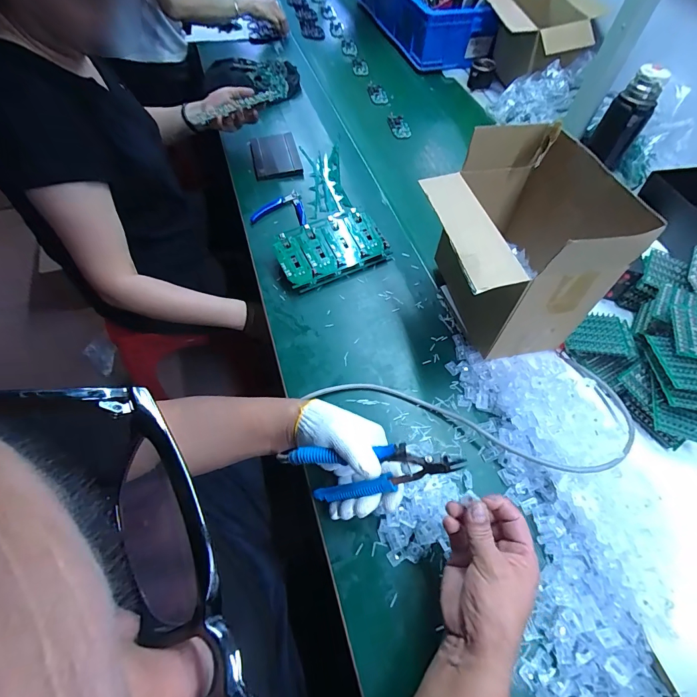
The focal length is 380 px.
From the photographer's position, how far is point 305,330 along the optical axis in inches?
23.41

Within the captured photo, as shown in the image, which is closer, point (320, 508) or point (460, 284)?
point (320, 508)

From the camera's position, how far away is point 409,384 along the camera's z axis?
0.558m

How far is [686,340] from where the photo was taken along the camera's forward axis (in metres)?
0.504

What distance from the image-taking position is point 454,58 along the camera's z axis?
1092 millimetres

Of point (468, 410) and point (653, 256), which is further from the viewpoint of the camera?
point (653, 256)

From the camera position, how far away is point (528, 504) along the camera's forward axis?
1.536 ft

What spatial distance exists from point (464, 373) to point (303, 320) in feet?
0.859

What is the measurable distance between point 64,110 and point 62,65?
61 millimetres

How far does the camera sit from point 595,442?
47.3 centimetres

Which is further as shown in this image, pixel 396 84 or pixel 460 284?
pixel 396 84

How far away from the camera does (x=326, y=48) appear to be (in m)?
1.271

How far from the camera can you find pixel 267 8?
3.308 ft

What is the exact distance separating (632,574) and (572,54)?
1.081 meters

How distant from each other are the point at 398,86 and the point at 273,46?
40.3cm

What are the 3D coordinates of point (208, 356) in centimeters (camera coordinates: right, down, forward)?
(-28.1, 1.7, 75.5)

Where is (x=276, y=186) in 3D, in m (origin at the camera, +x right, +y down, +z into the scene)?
(-0.145, -0.328, 0.766)

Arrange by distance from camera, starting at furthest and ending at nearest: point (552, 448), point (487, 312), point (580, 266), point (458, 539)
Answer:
point (487, 312) → point (552, 448) → point (580, 266) → point (458, 539)

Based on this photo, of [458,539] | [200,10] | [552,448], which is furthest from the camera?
[200,10]

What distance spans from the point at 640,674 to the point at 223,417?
505 mm

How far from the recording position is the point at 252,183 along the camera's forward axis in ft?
2.541

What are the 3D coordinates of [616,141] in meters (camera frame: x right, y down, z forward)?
(0.520, -0.402, 0.734)

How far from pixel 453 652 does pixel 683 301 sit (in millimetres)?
561
